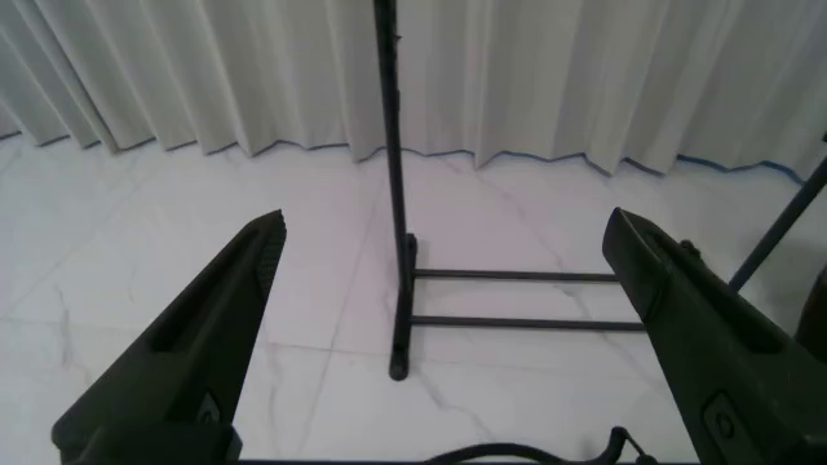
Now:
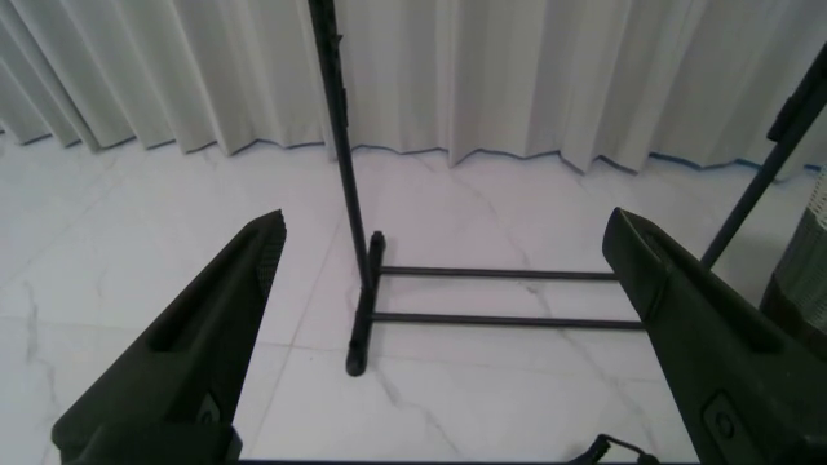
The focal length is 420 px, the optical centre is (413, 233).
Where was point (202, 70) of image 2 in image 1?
[227, 70]
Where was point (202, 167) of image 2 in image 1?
[224, 168]
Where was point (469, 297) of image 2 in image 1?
[507, 300]
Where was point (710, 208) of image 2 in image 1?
[739, 210]
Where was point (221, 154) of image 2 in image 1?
[243, 155]
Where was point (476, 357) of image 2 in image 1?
[519, 360]
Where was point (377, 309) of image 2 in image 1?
[415, 312]
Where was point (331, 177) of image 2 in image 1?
[356, 179]
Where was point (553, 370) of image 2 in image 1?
[598, 373]
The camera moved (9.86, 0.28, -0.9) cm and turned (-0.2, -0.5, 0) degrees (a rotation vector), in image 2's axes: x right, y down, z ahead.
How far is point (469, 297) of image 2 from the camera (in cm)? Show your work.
Match in image 1: (507, 300)
Lens distortion: small
Without the rotation = (507, 300) rotated by (0.2, 0.5, 0) degrees = (511, 299)
Disparity in x = 511 - 469 = 42 px
Pixels from centre = 511 - 413 = 98 px
Depth = (focal length * move right - pixels from centre * move ahead) / disparity = (420 * 9.86 - 98 * (-0.9)) / 42 = (4141.2 - (-88.2)) / 42 = 4229.4 / 42 = 100.7 cm
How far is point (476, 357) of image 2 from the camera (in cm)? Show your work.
Match in image 1: (519, 360)
Lens distortion: small
Without the rotation = (519, 360) rotated by (0.2, 0.5, 0) degrees = (523, 359)
Disparity in x = 523 - 476 = 47 px
Pixels from centre = 523 - 413 = 110 px
Depth = (focal length * move right - pixels from centre * move ahead) / disparity = (420 * 9.86 - 110 * (-0.9)) / 47 = (4141.2 - (-99)) / 47 = 4240.2 / 47 = 90.2 cm
